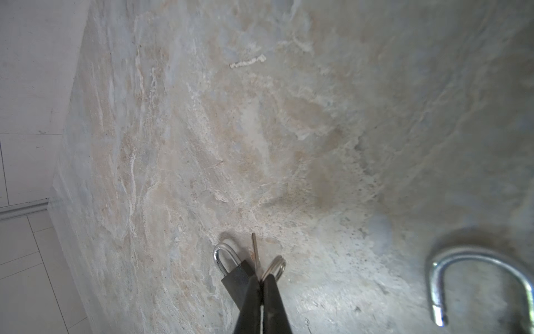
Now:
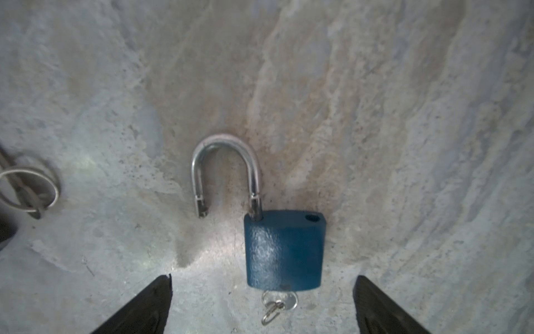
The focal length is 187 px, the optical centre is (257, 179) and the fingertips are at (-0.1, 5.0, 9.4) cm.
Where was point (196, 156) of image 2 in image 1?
[439, 267]
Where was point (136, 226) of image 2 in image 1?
[356, 309]
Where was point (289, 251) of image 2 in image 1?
out of view
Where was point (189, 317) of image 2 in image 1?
out of view
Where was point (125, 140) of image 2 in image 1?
[354, 239]
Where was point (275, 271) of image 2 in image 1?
out of view
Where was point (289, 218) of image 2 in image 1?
out of view
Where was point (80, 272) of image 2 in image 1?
[302, 329]
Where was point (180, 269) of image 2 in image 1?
out of view
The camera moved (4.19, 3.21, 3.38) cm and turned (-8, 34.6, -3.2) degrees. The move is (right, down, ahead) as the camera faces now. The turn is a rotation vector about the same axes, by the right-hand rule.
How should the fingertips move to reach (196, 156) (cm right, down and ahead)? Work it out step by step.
In image 1: (439, 267)
Lens distortion: small
Corrected for the turn = (439, 267) rotated by (8, -34.6, 3.2) degrees = (283, 222)
Parallax in x = 283 - 196 = 87 px
Pixels from centre = 283 - 257 = 26 px
Depth = (focal length · move right - pixels from centre · move ahead) / parallax = (187 · 4.19 - 26 · 3.38) / 87 = (783.53 - 87.88) / 87 = 695.65 / 87 = 8.0 cm
Right of the camera = (x - centre x) · depth / focal length = (196 - 257) · 8.0 / 187 = -2.6 cm
Down from the camera = (y - centre y) · depth / focal length = (156 - 179) · 8.0 / 187 = -1.0 cm
From the fingertips = (right, down, depth) - fingertips = (-2.6, -1.0, 8.0) - (-0.1, 5.0, 9.4) = (-2.5, -6.0, -1.4) cm
Would the fingertips close on that exact spot? no
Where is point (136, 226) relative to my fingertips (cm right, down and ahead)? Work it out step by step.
In image 1: (356, 309)
Lens distortion: small
Corrected for the turn = (356, 309) rotated by (8, -34.6, 3.2) degrees = (227, 265)
Parallax in x = 227 - 136 = 91 px
Pixels from centre = 227 - 257 = -30 px
Depth = (focal length · move right - pixels from centre · move ahead) / parallax = (187 · 4.19 - (-30) · 3.38) / 91 = (783.53 - (-101.4)) / 91 = 884.93 / 91 = 9.7 cm
Right of the camera ≈ -6.2 cm
Down from the camera ≈ 2.2 cm
From the fingertips = (right, down, depth) - fingertips = (-6.2, 2.2, 9.7) - (-0.1, 5.0, 9.4) = (-6.1, -2.8, 0.3) cm
Would the fingertips close on that exact spot? no
